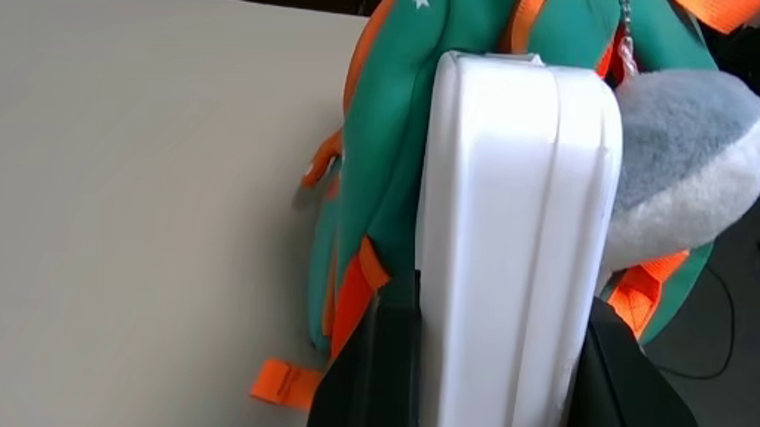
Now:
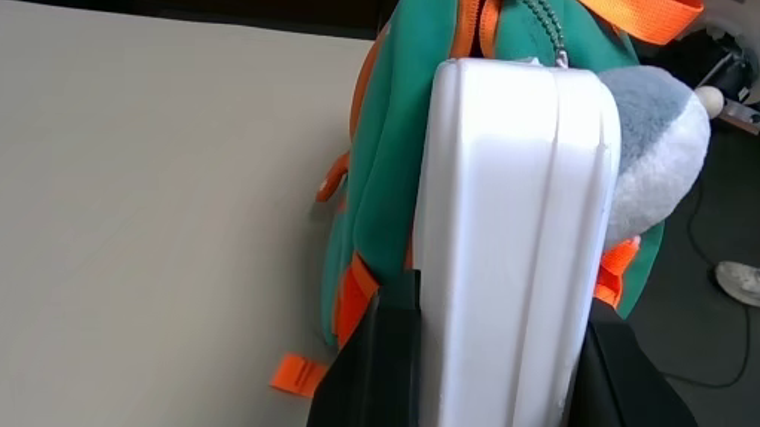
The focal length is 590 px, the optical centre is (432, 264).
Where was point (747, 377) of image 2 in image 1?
[732, 367]
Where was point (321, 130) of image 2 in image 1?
[306, 110]
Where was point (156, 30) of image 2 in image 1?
[124, 0]
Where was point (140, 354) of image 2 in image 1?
[105, 359]
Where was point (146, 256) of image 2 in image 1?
[112, 248]
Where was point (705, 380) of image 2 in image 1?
[691, 370]
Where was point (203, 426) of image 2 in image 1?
out of view
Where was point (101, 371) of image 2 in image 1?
[60, 378]
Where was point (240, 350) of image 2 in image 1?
[218, 353]
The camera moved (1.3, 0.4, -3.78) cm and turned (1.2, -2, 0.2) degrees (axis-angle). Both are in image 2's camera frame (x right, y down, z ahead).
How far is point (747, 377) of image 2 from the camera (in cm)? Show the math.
Match in image 1: (732, 367)
Lens distortion: small
Corrected for the turn = (732, 367) rotated by (-1.2, 2, -0.2) degrees = (760, 381)
Parallax in x = 760 - 747 = 13 px
Pixels from centre = 760 - 432 = 328 px
Depth = (focal length * move right - pixels from centre * move ahead) / parallax = (590 * 1.3 - 328 * (-3.78)) / 13 = (767 - (-1239.84)) / 13 = 2006.84 / 13 = 154.4 cm
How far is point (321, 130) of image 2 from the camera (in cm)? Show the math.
Match in image 1: (306, 110)
Lens distortion: small
Corrected for the turn = (306, 110) rotated by (-1.2, 2, -0.2) degrees = (327, 125)
Parallax in x = 327 - 321 = 6 px, too small to triangulate
Depth by eye: about 57.4 cm
